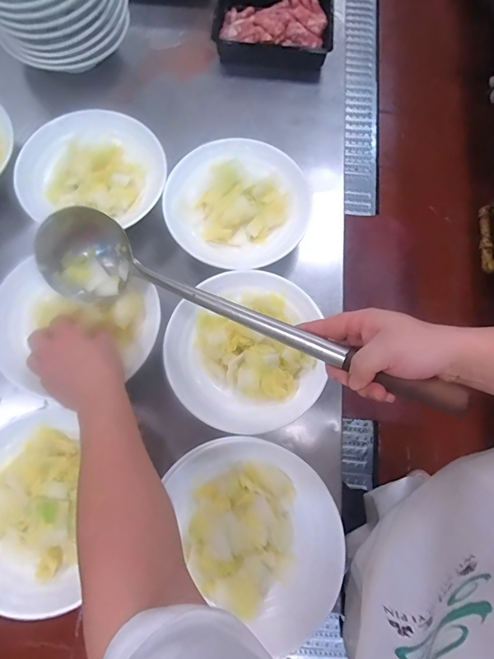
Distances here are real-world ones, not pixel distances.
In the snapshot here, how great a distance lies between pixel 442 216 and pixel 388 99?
0.562m

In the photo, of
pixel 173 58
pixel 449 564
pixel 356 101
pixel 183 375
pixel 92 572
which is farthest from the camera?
pixel 356 101

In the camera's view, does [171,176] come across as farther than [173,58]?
No

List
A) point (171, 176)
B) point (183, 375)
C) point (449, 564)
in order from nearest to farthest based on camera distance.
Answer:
point (449, 564) < point (183, 375) < point (171, 176)

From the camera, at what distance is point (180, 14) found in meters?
0.746

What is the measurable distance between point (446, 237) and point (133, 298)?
1.383m

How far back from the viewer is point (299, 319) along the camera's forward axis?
21.51 inches

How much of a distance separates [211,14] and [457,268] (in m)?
1.213

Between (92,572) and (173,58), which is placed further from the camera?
(173,58)

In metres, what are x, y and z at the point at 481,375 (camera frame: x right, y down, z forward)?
(0.202, 0.039, 0.327)

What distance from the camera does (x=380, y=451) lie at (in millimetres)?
1312

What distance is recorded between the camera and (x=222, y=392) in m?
0.521

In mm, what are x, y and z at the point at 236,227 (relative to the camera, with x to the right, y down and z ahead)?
(-17, -158, 584)

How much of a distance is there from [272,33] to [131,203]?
16.81 inches

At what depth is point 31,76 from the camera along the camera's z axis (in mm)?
664

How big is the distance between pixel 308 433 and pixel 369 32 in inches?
76.71

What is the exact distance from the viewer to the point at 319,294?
1.999 ft

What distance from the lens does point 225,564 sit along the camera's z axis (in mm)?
436

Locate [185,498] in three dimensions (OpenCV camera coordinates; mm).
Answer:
(-77, 211, 474)

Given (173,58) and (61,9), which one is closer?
(61,9)

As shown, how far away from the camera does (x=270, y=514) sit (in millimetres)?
460

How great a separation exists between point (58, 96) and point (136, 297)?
448mm

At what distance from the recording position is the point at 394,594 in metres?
0.236
